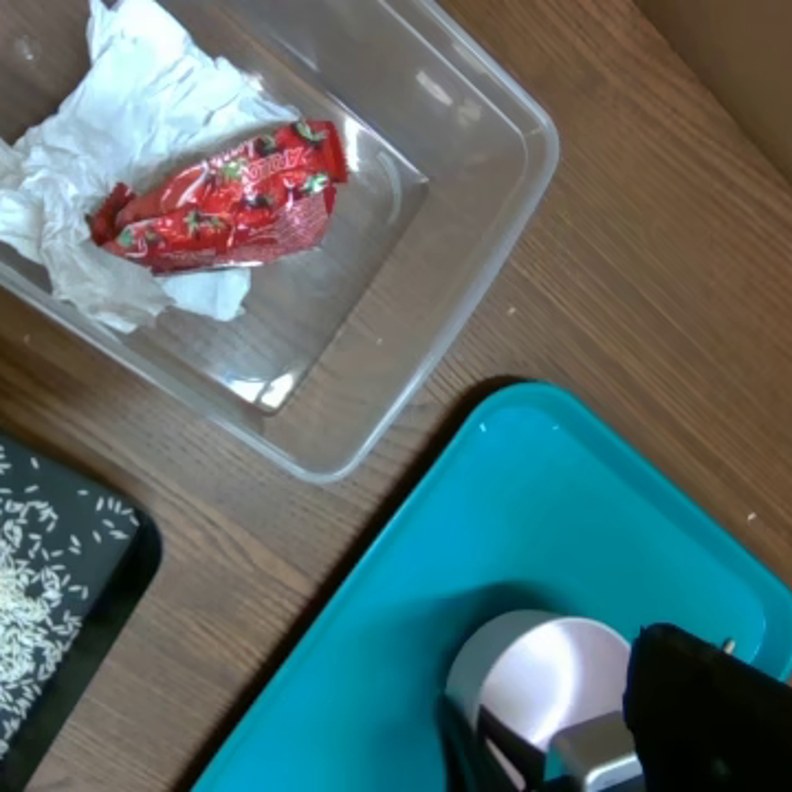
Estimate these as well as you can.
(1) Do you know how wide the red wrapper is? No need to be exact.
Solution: Something like 5 centimeters.
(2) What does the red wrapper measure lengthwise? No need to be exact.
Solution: Somewhere around 11 centimeters.
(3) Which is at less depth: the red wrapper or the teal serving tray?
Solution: The red wrapper, by the look of it.
